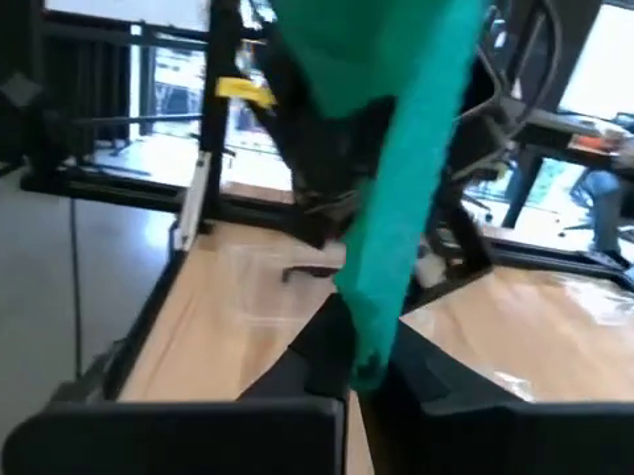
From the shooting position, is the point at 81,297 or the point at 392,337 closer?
the point at 392,337

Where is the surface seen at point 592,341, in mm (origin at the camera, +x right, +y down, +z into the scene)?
(369, 139, 574)

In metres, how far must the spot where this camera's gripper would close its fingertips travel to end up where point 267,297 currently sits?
0.419

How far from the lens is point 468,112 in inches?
8.02

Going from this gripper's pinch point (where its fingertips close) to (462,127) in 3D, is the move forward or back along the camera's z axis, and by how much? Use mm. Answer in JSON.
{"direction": "forward", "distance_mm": 102}

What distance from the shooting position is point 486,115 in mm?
207

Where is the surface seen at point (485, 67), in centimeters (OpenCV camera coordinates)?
(7.9, -8.0, 20.2)

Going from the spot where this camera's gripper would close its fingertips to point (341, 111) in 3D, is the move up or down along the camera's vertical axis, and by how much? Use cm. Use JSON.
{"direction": "up", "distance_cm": 6.6}

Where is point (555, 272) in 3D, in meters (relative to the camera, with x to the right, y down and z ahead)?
(0.416, 0.061, 0.749)

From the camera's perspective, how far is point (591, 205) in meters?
3.102

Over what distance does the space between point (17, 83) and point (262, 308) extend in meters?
0.456

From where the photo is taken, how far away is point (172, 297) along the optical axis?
18.90 inches

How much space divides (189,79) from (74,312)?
87.66 inches

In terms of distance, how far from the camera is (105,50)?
8.555 feet

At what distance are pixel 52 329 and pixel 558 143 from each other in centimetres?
159.9

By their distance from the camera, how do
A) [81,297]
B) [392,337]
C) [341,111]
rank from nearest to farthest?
[392,337], [341,111], [81,297]

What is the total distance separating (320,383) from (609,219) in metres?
3.464

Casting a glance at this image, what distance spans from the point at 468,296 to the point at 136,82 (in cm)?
301.8

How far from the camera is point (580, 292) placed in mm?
701

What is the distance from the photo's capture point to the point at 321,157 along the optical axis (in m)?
0.174

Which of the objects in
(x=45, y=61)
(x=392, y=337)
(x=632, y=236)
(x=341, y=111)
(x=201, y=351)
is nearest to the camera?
(x=392, y=337)

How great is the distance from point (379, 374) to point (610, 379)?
0.566 meters

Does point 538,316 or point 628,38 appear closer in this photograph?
point 538,316

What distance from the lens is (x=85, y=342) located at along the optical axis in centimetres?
139.5

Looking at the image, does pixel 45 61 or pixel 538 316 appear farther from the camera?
pixel 45 61

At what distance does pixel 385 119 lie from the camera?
0.168 meters

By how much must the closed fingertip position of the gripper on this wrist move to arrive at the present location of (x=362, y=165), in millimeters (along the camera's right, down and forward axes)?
(9, -48, 63)
